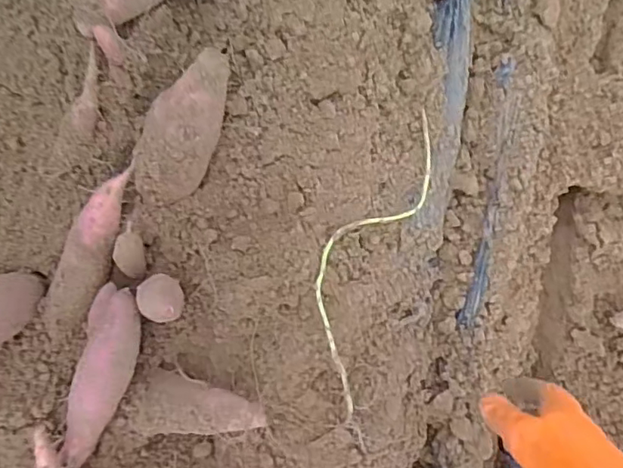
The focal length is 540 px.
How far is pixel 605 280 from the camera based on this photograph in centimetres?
70.0

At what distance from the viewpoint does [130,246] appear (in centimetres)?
59.0

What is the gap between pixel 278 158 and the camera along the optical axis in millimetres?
640

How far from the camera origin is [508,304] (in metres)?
0.71

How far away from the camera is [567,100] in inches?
28.13

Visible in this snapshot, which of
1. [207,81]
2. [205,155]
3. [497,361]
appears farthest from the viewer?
[497,361]

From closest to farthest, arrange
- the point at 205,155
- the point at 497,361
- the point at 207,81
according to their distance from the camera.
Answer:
the point at 207,81
the point at 205,155
the point at 497,361

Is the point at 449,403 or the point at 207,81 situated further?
the point at 449,403

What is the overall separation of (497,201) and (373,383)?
27.9 cm

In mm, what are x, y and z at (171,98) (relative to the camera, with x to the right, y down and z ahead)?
(-150, -145, 576)

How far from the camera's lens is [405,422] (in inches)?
25.34

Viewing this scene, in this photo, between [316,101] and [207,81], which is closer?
[207,81]

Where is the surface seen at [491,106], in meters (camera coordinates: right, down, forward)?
(0.237, -0.169, 0.729)

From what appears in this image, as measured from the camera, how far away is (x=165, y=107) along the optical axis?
58.2cm

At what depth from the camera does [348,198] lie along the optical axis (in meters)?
0.65

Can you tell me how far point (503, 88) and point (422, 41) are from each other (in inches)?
5.06

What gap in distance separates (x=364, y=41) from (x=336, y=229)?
0.725 feet

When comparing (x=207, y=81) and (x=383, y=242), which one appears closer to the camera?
(x=207, y=81)

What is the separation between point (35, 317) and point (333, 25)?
1.554 feet

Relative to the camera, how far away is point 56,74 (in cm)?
64.7

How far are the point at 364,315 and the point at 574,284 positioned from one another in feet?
0.93

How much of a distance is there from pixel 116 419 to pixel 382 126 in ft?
1.51

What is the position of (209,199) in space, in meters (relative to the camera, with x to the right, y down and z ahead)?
(-0.124, -0.042, 0.660)
